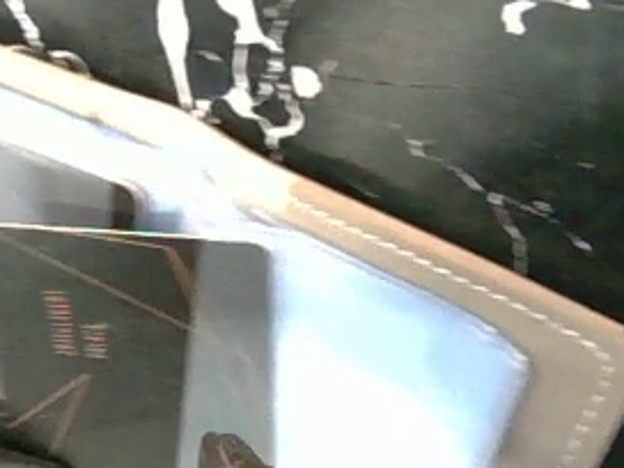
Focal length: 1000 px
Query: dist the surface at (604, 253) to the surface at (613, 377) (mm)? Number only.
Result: 19
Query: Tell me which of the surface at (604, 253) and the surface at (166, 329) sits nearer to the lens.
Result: surface at (604, 253)
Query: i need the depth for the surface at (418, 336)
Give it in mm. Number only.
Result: 163
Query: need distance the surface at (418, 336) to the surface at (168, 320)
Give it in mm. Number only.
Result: 42
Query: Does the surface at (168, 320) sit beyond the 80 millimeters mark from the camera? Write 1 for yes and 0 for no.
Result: 1
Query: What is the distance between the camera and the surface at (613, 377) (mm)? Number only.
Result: 149
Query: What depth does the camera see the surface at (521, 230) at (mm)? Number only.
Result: 149
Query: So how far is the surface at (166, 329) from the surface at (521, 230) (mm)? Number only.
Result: 62
